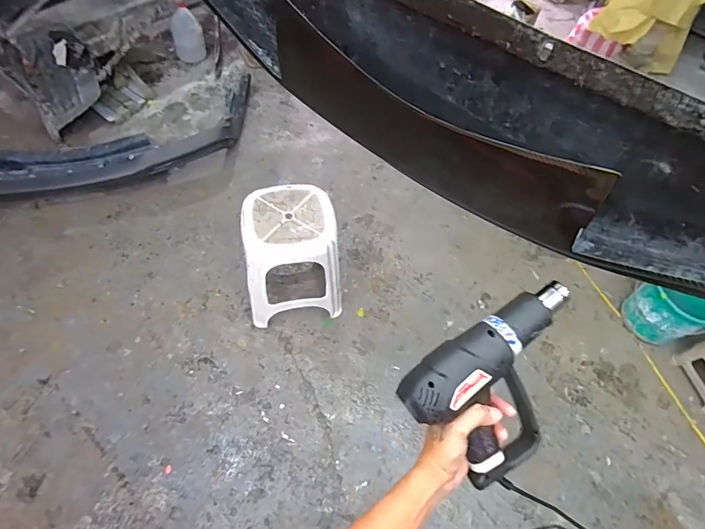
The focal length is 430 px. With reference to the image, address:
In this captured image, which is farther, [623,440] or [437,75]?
[623,440]

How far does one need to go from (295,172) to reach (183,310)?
87.8 centimetres

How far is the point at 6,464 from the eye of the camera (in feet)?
4.646

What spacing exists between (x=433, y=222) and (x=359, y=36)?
151.0 centimetres

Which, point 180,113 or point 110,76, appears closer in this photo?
point 110,76

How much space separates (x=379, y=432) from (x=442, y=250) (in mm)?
870

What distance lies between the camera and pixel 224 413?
4.941 ft

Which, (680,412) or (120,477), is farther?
(680,412)

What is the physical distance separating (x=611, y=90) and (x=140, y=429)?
1628 mm

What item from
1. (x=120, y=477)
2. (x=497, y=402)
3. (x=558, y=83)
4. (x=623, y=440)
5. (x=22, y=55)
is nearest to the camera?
(x=558, y=83)

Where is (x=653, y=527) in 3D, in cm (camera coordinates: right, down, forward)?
(99.4, 86.8, 139.4)

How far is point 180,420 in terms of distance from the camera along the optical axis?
4.897 feet

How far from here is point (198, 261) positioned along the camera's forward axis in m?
1.903

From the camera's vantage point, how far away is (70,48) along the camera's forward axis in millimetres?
1995

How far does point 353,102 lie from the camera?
684 mm

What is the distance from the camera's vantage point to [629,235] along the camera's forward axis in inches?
21.27

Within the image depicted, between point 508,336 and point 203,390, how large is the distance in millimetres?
1323

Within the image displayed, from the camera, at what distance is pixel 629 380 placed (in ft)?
5.530

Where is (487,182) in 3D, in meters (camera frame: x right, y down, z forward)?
(0.212, -0.128, 0.671)

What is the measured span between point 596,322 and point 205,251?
5.719ft

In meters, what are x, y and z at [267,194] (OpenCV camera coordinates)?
(-0.297, -0.243, 1.493)

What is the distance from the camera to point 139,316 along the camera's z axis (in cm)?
172.4

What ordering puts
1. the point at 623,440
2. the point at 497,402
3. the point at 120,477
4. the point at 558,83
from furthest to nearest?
the point at 623,440, the point at 120,477, the point at 497,402, the point at 558,83
